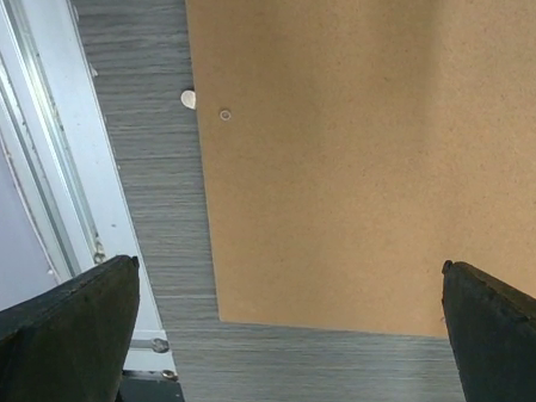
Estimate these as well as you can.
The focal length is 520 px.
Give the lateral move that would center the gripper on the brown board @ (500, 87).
Right: 80 millimetres.
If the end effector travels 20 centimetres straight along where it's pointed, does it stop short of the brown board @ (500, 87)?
No.
